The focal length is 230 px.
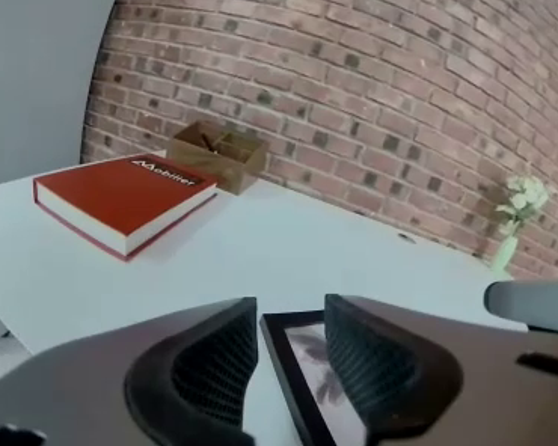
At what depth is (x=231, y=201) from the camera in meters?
0.434

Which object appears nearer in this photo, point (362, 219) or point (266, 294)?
point (266, 294)

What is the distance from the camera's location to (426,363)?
0.129 ft

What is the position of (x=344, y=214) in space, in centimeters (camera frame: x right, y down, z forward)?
(17.8, -2.1, 60.2)

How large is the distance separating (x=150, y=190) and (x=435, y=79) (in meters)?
0.723

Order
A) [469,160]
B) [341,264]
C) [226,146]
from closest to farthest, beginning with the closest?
1. [341,264]
2. [226,146]
3. [469,160]

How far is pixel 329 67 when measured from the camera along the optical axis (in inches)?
19.91

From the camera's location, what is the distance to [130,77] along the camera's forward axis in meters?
0.580

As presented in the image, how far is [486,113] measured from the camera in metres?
0.474

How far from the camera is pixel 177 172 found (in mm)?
372

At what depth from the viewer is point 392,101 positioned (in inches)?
20.30

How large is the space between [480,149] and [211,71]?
2.737ft

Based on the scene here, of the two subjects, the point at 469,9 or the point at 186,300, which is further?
the point at 469,9

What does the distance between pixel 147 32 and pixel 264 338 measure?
871mm

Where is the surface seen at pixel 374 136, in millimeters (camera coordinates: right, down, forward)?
(262, -233, 559)

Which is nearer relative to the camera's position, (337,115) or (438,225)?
(337,115)

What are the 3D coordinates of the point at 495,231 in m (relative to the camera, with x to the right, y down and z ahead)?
(0.739, 0.053, 0.602)

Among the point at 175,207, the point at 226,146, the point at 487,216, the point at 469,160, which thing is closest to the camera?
the point at 175,207

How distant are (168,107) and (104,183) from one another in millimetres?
472

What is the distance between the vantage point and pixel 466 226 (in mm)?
613

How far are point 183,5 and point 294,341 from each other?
85.9 centimetres

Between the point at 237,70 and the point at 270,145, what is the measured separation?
0.773 ft

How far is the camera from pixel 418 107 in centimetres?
50.9
